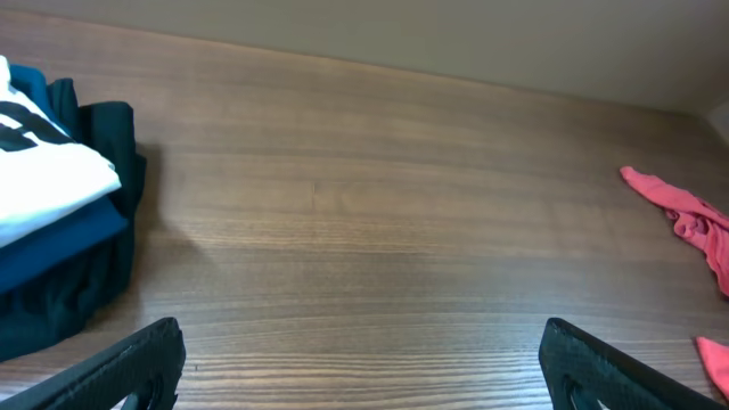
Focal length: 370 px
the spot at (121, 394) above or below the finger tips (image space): Below.
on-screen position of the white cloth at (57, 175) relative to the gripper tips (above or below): Above.
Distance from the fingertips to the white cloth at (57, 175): 30 cm.
